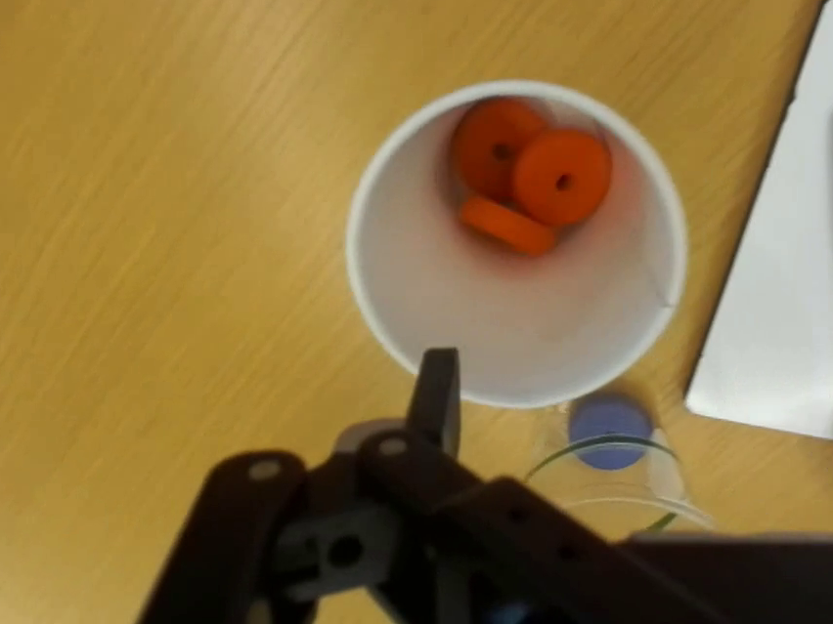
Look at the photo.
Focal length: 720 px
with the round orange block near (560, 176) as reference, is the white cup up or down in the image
down
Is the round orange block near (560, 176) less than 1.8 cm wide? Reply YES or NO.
NO
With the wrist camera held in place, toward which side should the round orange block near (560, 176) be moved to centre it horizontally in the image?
left
